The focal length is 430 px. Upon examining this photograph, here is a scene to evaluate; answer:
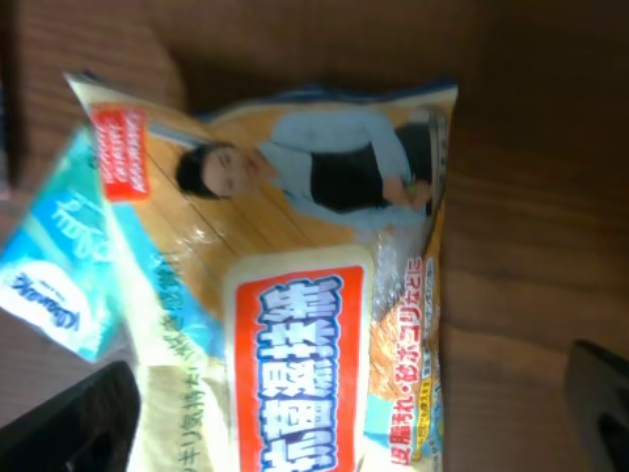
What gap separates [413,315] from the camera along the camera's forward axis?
140 millimetres

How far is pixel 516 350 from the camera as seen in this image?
0.189 metres

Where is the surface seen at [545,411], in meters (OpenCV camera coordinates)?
(0.108, 0.082, 0.191)

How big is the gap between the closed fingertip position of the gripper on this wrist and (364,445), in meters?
0.067

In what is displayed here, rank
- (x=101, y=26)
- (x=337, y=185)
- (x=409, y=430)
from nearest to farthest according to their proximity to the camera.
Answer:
(x=337, y=185) → (x=409, y=430) → (x=101, y=26)

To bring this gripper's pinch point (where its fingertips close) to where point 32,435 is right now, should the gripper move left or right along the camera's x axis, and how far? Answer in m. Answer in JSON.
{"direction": "left", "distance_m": 0.049}

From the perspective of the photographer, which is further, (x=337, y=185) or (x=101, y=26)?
(x=101, y=26)

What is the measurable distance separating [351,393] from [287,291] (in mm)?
43

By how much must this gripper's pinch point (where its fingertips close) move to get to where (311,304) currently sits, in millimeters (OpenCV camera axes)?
(-6, -13, 39)

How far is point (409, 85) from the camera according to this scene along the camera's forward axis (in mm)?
181

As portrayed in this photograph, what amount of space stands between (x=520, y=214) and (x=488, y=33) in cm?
8.0

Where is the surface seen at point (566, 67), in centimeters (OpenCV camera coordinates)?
(11.1, -7.4, 17.9)

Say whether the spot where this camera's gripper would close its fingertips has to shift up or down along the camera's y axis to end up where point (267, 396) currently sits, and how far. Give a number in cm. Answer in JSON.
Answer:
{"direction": "down", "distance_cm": 1.8}

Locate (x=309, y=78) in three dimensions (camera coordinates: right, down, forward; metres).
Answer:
(-0.002, -0.067, 0.181)

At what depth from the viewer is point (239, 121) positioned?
12.9 centimetres

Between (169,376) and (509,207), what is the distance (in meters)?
0.152

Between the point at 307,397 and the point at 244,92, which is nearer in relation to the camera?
the point at 307,397

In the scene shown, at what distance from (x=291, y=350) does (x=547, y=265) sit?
0.411ft

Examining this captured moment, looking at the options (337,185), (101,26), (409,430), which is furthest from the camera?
(101,26)

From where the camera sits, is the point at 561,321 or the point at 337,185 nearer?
the point at 337,185

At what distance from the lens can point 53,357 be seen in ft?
0.630

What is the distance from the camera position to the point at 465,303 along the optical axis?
0.617 feet

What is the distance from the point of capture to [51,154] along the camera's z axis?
0.185 metres

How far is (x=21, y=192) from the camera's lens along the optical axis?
0.187 meters

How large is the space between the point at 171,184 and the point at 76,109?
9.1cm

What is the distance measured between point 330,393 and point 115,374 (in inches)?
2.85

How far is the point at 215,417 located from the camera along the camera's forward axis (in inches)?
5.55
